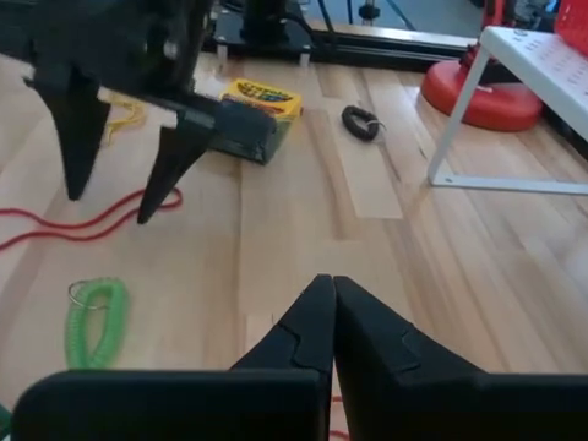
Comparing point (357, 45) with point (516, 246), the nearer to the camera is point (516, 246).
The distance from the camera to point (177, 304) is 0.24 m.
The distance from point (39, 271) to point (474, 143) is 0.42 m.
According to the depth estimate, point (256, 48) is 0.51 m from the camera.
